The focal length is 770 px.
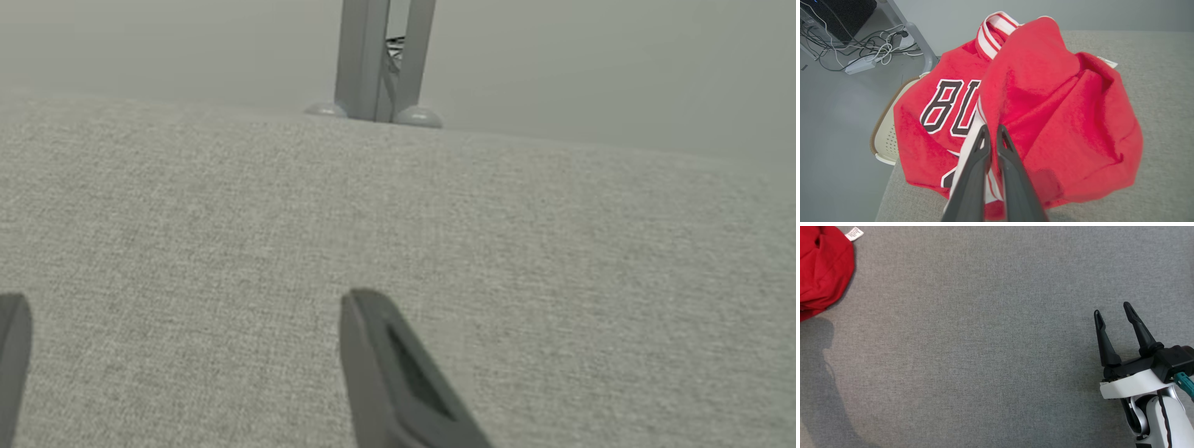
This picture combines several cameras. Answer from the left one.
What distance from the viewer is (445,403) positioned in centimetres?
8.7

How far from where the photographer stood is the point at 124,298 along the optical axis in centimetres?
20.2

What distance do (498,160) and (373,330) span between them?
235 mm

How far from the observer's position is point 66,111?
0.319 metres

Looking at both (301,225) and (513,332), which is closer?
(513,332)

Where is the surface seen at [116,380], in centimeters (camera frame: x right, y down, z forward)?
(-6.7, 3.8, 17.6)

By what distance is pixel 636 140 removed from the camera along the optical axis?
0.655m

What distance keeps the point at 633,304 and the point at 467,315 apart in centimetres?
4.9

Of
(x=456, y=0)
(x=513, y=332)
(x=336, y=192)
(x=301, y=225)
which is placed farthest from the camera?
(x=456, y=0)

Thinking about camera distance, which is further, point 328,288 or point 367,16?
point 367,16

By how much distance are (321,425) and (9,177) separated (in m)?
0.155

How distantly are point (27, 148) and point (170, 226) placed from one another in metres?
0.087

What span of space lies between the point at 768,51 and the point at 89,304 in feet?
1.798

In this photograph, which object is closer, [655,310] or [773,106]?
[655,310]

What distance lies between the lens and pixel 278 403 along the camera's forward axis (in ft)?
0.590

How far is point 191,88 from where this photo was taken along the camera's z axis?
2.063 feet

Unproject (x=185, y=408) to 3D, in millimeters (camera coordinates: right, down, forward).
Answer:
(-48, 43, 172)

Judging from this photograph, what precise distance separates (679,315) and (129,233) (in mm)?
158

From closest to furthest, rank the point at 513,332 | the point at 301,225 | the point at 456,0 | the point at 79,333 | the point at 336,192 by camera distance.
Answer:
the point at 79,333, the point at 513,332, the point at 301,225, the point at 336,192, the point at 456,0

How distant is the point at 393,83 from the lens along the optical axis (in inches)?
25.36

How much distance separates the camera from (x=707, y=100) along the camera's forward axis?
63.5cm

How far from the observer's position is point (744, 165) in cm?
35.2

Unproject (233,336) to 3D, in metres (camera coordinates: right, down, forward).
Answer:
(-0.042, 0.029, 0.196)
